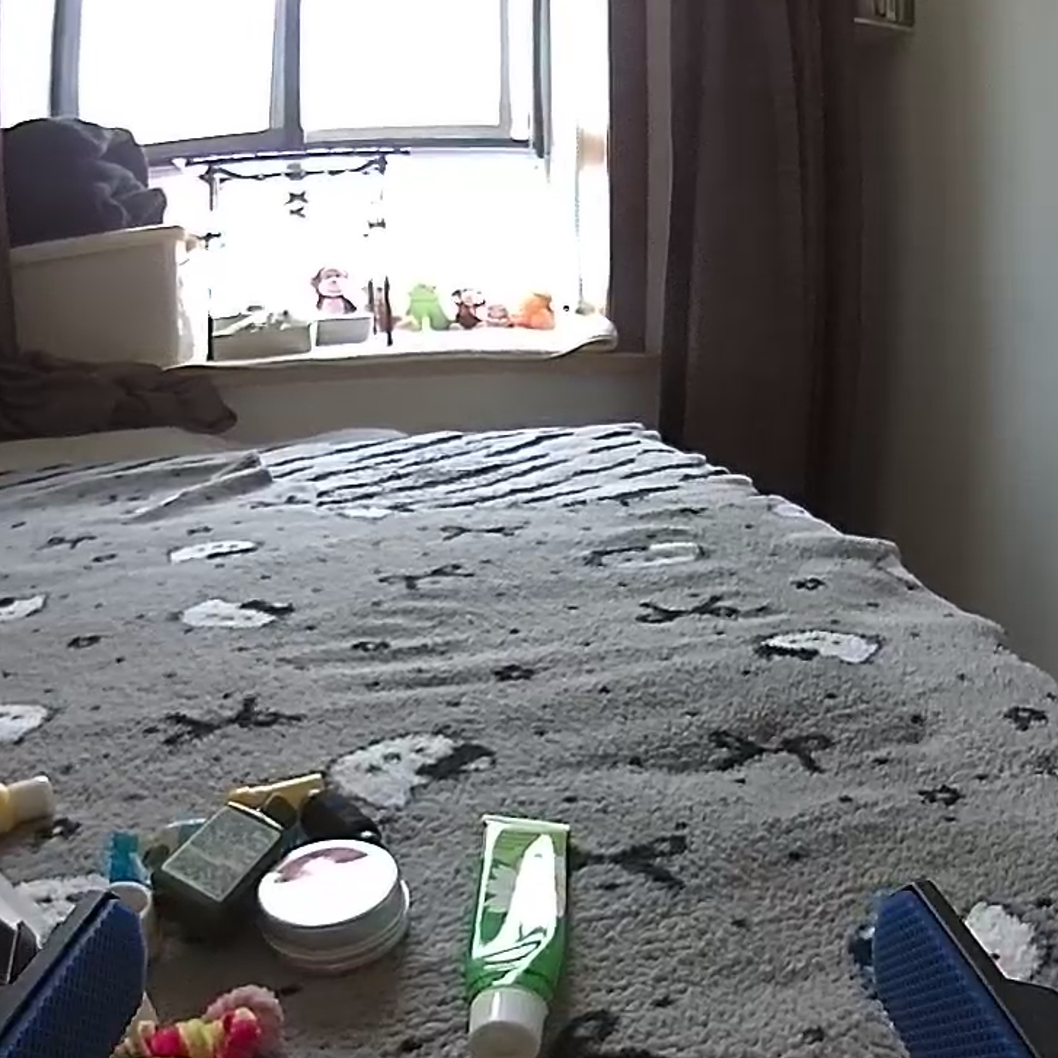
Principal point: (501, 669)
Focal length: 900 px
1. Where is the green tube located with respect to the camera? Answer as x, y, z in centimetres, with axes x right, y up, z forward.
[0.6, -11.4, 37.6]
